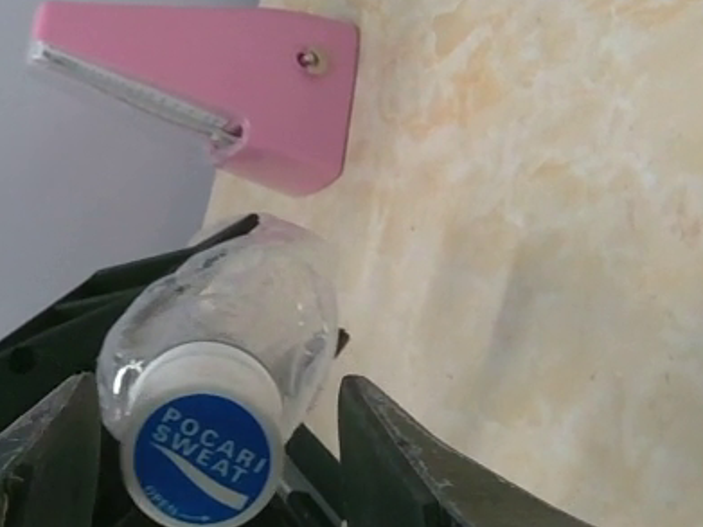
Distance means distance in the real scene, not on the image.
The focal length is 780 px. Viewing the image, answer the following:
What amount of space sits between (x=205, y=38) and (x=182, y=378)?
0.38 m

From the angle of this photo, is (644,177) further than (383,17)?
No

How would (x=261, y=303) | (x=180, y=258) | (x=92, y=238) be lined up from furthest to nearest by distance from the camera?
(x=92, y=238)
(x=180, y=258)
(x=261, y=303)

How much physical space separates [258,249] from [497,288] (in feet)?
0.56

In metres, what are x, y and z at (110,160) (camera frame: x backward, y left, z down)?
(-0.735, 0.235, -0.100)

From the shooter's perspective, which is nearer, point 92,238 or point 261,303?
point 261,303

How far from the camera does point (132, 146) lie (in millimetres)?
741

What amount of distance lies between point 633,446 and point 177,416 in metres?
0.20

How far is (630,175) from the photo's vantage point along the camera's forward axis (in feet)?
1.00

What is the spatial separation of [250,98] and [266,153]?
3.6 cm

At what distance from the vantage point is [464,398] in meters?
0.36

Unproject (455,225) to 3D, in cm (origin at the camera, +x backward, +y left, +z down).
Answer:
(-39.1, -4.9, -1.8)

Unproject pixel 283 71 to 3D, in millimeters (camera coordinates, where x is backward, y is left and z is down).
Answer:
(-490, 44, -121)

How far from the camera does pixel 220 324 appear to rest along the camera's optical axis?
0.536ft

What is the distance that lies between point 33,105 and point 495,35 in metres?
0.47

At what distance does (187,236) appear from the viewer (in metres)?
0.79

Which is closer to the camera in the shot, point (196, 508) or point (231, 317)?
point (196, 508)

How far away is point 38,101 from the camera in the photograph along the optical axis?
69.4 cm

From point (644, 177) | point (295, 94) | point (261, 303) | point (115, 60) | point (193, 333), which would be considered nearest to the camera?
point (193, 333)

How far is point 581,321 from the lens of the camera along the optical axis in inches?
12.28

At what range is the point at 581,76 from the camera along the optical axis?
33.6 centimetres

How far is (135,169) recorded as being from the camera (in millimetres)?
747
